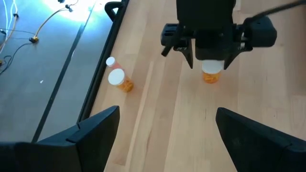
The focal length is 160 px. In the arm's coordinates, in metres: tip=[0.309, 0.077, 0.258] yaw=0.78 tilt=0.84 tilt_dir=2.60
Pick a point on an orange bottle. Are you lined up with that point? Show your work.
Orange bottle: pixel (211, 72)
Going straight down, the gripper lands at: (192, 147)
Error right in the picture ≈ 0.059 m
Error up in the picture ≈ 0.143 m
Picture right, in the arm's axes = (cos(yaw), sin(yaw)) = (cos(0.78), sin(0.78)) = (0.711, 0.703)
Picture up, in the arm's axes = (-sin(yaw), cos(yaw)) = (-0.703, 0.711)
Move = error right * picture right + error up * picture up = 0.059 * (0.711, 0.703) + 0.143 * (-0.703, 0.711) = (-0.059, 0.143) m
Target = tip + move = (0.309, 0.077) + (-0.059, 0.143) = (0.250, 0.220) m
Length of the move = sqrt((-0.059)^2 + 0.143^2) = 0.155 m
Lined up (within 0.02 m)? 0.155 >= 0.02, so no
